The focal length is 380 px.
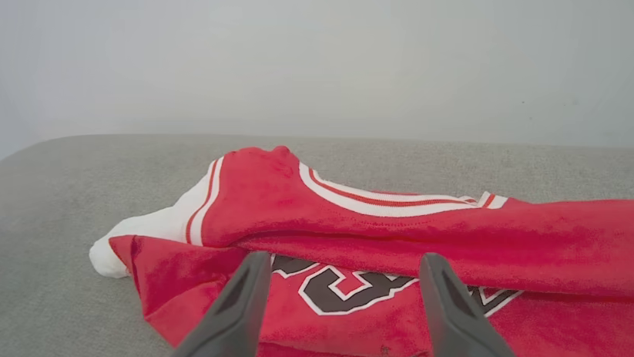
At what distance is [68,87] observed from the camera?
2.735 feet

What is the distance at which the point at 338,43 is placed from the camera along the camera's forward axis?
22.24 inches

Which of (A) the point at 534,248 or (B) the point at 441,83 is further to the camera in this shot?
(B) the point at 441,83

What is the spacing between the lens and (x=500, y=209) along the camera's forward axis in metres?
0.203

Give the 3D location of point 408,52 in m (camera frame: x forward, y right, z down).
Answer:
(0.536, 0.129, -0.175)

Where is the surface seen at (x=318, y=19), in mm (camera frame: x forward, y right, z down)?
(554, 3, -225)

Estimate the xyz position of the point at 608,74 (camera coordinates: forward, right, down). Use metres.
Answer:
(0.459, 0.366, -0.131)

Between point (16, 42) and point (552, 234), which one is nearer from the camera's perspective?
point (552, 234)

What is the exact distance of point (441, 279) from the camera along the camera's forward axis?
0.091 m

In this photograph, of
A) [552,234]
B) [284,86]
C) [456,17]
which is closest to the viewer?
[552,234]

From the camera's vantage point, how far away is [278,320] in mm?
200

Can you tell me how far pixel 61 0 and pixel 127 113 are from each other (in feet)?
0.737

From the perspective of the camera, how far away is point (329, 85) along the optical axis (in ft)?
2.007

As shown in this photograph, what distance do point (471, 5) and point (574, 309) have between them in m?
0.404

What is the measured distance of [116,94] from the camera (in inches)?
31.35

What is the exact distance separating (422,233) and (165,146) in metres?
0.388

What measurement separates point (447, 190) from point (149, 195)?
292 mm

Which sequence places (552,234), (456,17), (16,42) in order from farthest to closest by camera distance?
1. (16,42)
2. (456,17)
3. (552,234)

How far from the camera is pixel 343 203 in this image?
23.5 cm

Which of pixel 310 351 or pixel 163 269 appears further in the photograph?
pixel 163 269

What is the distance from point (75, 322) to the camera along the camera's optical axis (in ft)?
0.928

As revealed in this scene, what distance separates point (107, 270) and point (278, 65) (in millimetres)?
419

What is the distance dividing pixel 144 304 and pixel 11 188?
0.381 m
